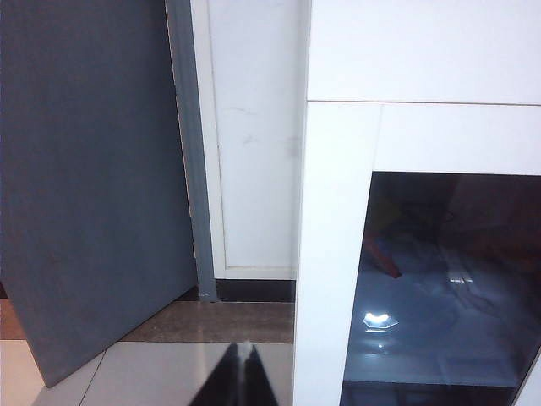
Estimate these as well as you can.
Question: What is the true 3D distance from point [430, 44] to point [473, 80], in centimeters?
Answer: 5.3

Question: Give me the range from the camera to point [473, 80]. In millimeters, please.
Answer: 342

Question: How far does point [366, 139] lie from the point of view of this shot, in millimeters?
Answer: 371

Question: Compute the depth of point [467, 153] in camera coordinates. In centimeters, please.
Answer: 37.6

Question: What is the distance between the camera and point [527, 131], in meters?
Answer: 0.363

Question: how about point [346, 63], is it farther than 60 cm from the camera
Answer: no

